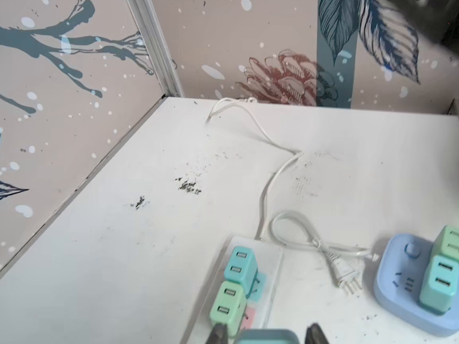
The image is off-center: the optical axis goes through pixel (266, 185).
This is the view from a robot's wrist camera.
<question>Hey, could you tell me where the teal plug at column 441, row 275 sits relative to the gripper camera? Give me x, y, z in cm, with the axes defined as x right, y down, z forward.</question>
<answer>(17.9, 8.9, 27.4)</answer>
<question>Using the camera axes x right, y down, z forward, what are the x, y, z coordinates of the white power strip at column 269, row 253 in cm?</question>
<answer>(0.4, 9.1, 36.4)</answer>
